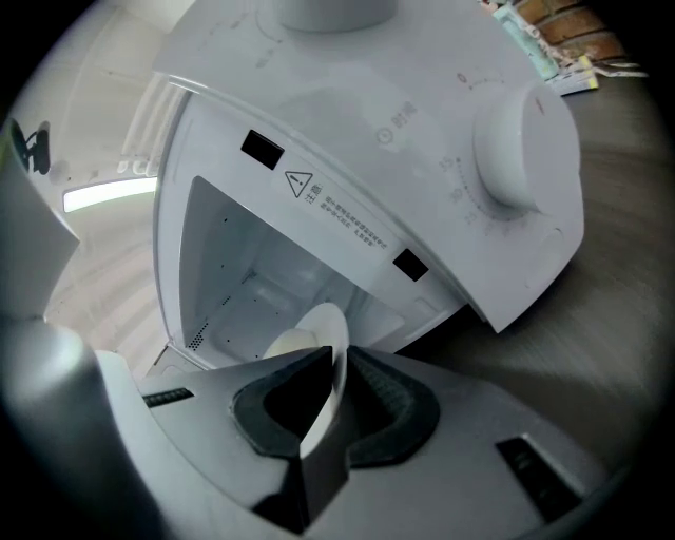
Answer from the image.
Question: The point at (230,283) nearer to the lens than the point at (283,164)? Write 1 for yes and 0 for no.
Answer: 0

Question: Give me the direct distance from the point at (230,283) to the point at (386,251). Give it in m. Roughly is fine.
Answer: 0.35 metres

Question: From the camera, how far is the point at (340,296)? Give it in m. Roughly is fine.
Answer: 0.26 metres

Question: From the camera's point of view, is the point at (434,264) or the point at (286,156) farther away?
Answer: The point at (434,264)

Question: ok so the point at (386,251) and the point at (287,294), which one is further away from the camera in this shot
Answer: The point at (287,294)

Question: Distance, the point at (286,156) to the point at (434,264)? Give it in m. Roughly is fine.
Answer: 0.10 metres

